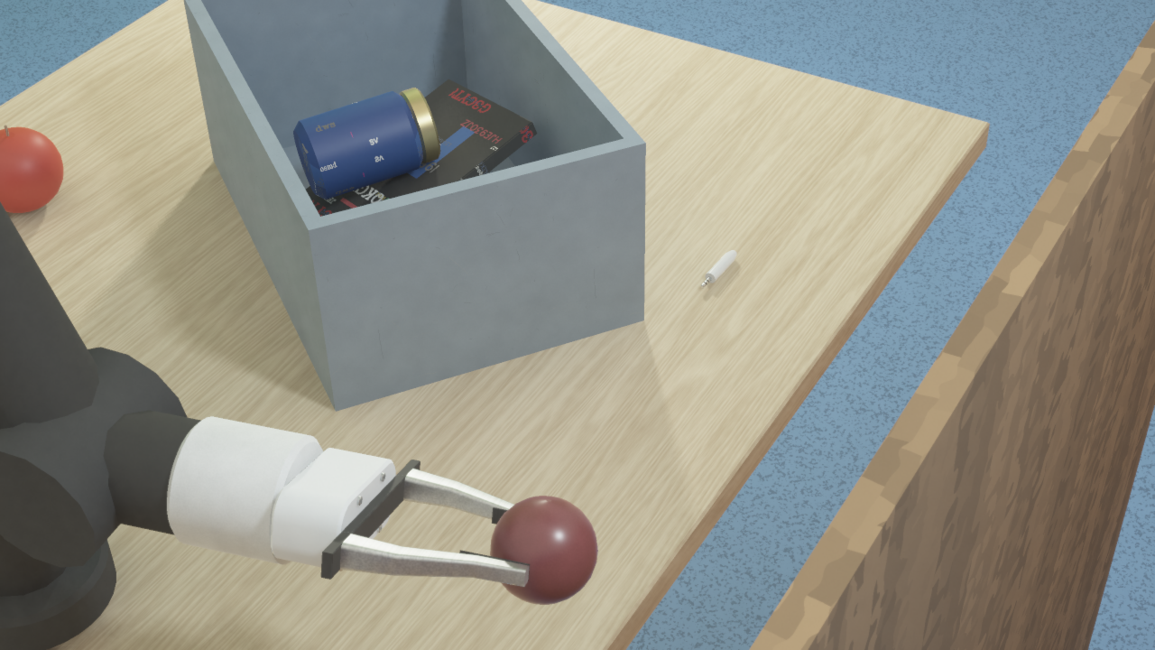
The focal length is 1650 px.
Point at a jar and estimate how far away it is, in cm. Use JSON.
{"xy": [366, 142], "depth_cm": 130.1}
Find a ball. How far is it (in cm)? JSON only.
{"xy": [547, 548], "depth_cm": 84.1}
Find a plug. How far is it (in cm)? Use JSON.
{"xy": [719, 267], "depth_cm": 137.2}
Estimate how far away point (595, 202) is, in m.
1.240
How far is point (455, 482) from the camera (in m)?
0.924
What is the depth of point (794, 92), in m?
1.601
